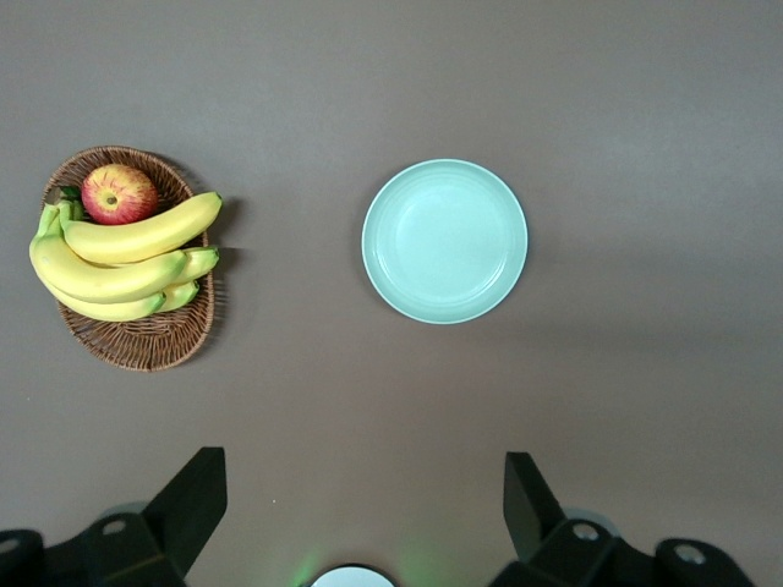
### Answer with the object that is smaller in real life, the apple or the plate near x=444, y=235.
apple

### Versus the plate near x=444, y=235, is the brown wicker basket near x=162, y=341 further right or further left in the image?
left

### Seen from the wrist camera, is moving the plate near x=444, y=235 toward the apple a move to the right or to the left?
left

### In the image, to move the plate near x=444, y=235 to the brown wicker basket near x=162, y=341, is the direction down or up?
down

